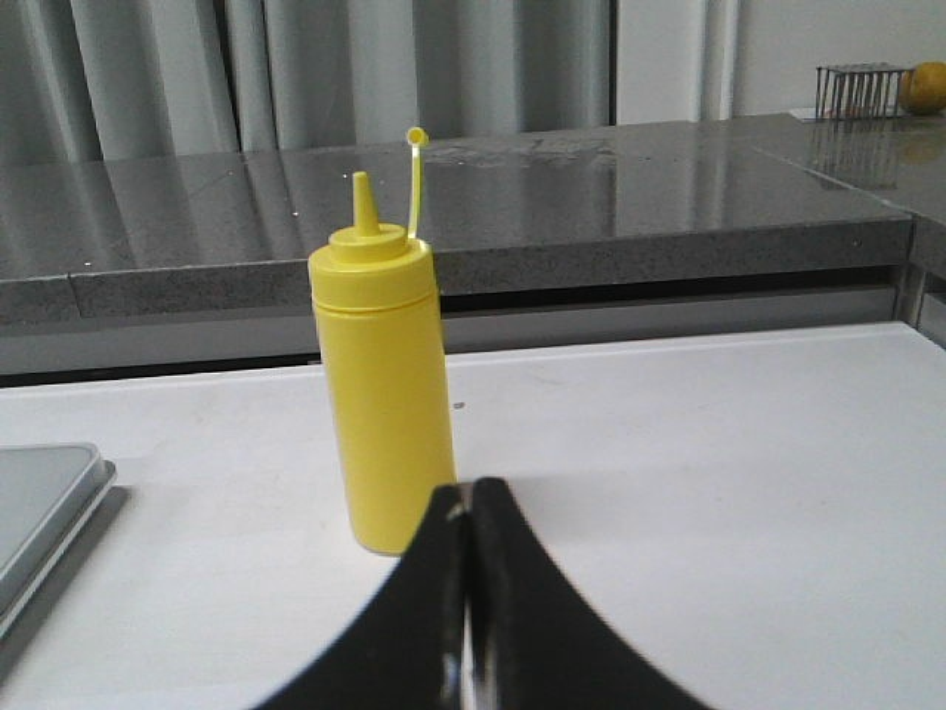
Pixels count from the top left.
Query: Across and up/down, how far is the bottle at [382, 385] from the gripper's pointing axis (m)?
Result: The gripper should go 0.047 metres to the left and 0.075 metres down.
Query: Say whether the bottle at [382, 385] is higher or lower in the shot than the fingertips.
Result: In the shot, the bottle at [382, 385] appears higher than the fingertips.
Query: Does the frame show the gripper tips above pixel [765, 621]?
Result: Yes.
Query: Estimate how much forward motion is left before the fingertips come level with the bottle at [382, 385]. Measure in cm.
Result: 22.4 centimetres along the approach axis.
